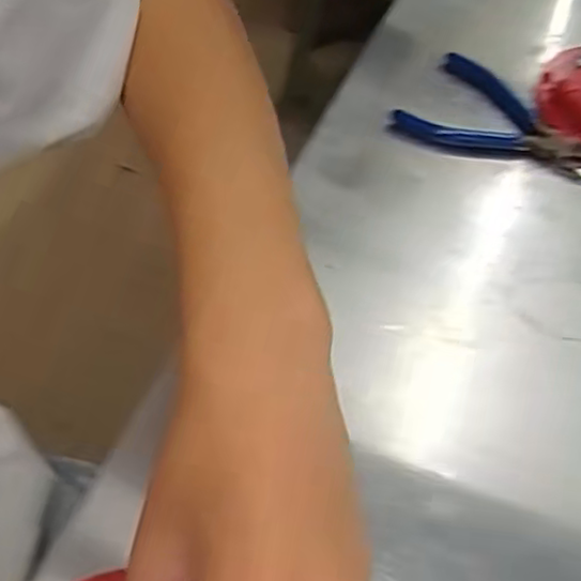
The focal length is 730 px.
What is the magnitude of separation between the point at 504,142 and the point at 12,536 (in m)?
0.359

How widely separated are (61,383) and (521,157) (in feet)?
2.318

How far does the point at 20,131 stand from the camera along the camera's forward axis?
308 mm

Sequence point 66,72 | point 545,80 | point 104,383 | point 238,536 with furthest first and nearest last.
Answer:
1. point 104,383
2. point 545,80
3. point 66,72
4. point 238,536

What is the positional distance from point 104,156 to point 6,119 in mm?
608

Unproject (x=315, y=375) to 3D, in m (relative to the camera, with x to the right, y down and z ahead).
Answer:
(0.009, 0.030, 0.264)

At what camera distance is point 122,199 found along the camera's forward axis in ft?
3.002

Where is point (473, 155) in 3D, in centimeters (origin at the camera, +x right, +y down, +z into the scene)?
(11.5, -8.5, 44.8)

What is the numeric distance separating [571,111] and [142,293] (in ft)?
2.097

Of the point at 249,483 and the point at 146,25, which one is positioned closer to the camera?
the point at 249,483

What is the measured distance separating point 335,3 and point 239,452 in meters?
1.141

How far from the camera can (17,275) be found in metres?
0.942

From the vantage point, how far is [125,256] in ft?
3.090

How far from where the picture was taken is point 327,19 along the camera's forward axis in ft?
4.195

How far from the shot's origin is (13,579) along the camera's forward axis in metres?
0.403

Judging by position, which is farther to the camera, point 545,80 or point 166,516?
point 545,80

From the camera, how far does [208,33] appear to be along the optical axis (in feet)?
1.035

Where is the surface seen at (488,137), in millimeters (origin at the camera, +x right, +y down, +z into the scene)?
(124, -96, 444)

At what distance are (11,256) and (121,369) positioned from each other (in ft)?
0.648

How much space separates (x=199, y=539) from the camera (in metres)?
0.233

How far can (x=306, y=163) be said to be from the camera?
17.22 inches

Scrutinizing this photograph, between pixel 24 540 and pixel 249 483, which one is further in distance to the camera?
pixel 24 540

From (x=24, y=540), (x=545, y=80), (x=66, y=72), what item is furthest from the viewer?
(x=545, y=80)
